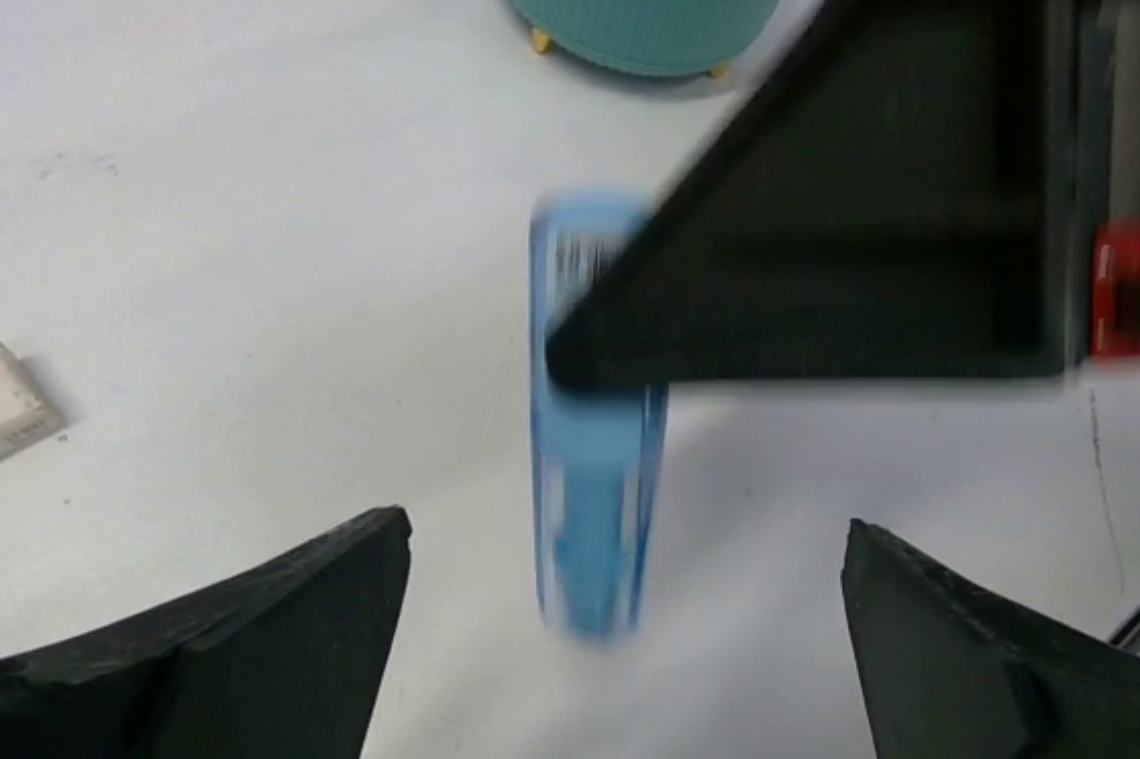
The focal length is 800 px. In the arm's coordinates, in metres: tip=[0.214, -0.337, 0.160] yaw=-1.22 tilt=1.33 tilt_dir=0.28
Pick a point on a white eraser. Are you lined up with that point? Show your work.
White eraser: at (29, 419)
Where the gripper would land if lowered vertically: (619, 537)
Gap right in the picture: about -0.166 m
Gap up in the picture: about 0.068 m
Picture right, in the arm's axes = (cos(yaw), sin(yaw)) = (cos(-1.22), sin(-1.22)) = (0.344, -0.939)
Picture up, in the arm's axes = (-sin(yaw), cos(yaw)) = (0.939, 0.344)
Move = gap right * picture right + gap up * picture up = -0.166 * (0.344, -0.939) + 0.068 * (0.939, 0.344) = (0.007, 0.179) m
Goal = tip + move = (0.214, -0.337) + (0.007, 0.179) = (0.221, -0.158) m
Length of the move = sqrt(0.007^2 + 0.179^2) = 0.179 m
Lined up (within 0.02 m)? 0.179 >= 0.02, so no
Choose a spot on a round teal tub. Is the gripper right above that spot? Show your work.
Round teal tub: at (649, 13)
Where the gripper would land if lowered vertically: (619, 537)
Gap right in the picture: about 0.026 m
Gap up in the picture: about 0.264 m
Picture right, in the arm's axes = (cos(yaw), sin(yaw)) = (cos(-1.22), sin(-1.22)) = (0.344, -0.939)
Picture up, in the arm's axes = (-sin(yaw), cos(yaw)) = (0.939, 0.344)
Move = gap right * picture right + gap up * picture up = 0.026 * (0.344, -0.939) + 0.264 * (0.939, 0.344) = (0.257, 0.066) m
Goal = tip + move = (0.214, -0.337) + (0.257, 0.066) = (0.471, -0.271) m
Length of the move = sqrt(0.257^2 + 0.066^2) = 0.265 m
Lined up (within 0.02 m)? 0.265 >= 0.02, so no
